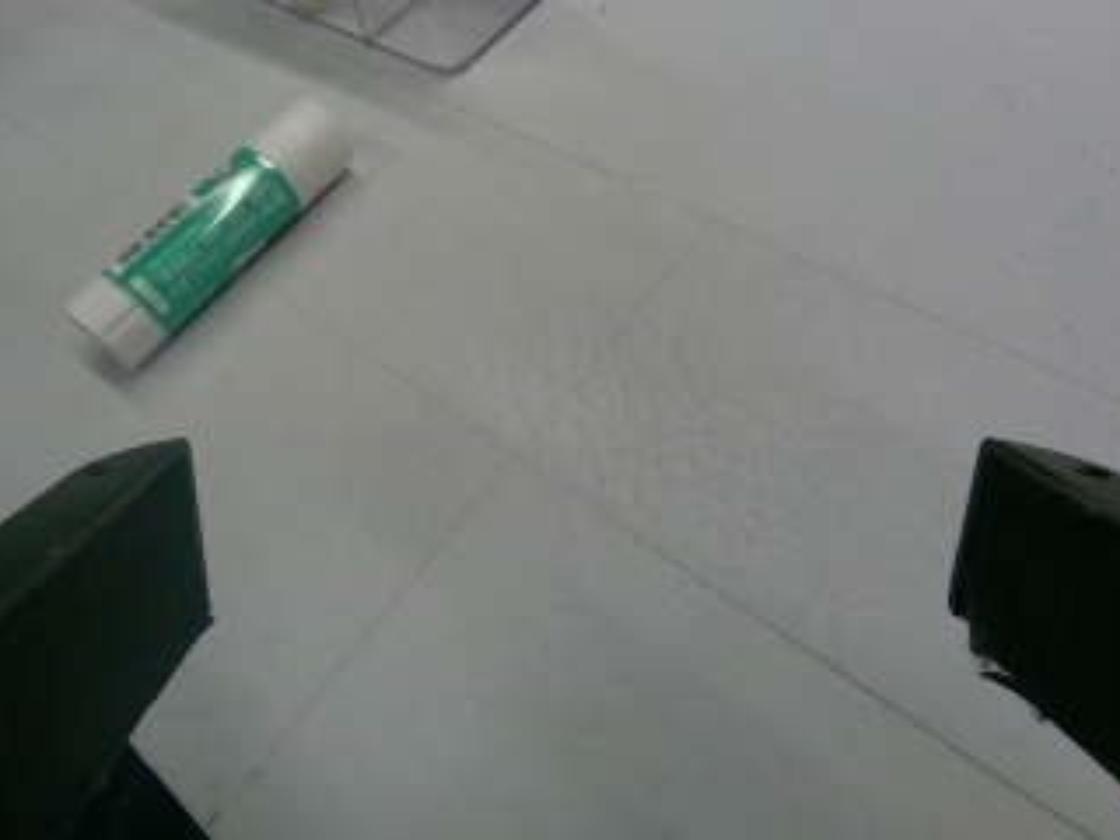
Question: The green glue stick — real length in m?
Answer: I'd guess 0.095 m.

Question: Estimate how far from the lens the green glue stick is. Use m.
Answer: Around 0.215 m.

